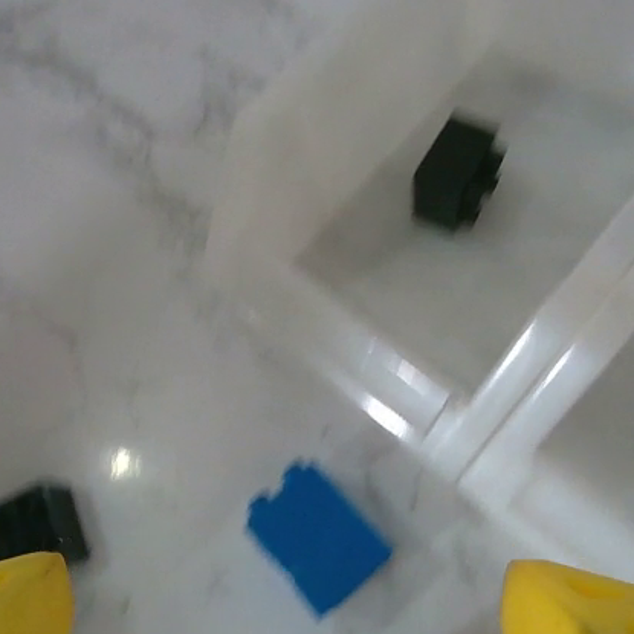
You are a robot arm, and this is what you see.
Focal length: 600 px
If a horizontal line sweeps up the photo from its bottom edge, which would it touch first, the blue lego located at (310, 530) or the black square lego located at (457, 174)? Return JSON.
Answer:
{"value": "the blue lego"}
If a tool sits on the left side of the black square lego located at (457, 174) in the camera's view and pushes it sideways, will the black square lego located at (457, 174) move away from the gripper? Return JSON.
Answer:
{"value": "yes"}
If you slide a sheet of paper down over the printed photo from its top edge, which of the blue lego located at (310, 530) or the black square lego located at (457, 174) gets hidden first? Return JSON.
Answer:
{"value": "the black square lego"}
